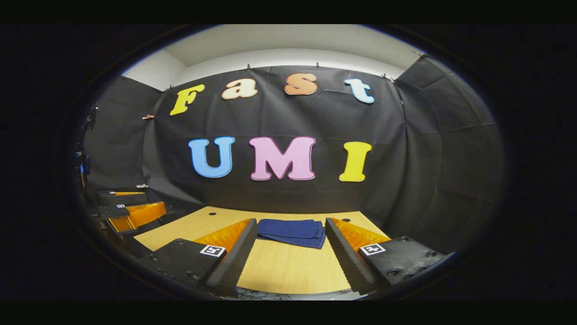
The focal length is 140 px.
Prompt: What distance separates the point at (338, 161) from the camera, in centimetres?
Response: 71 cm

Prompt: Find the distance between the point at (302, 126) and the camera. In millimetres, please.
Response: 658 mm

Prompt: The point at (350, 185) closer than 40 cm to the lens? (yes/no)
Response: no

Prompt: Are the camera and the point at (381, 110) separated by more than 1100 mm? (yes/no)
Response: no

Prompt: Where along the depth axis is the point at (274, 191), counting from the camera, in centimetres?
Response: 78 cm

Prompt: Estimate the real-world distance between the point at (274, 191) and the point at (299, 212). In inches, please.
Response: 9 in

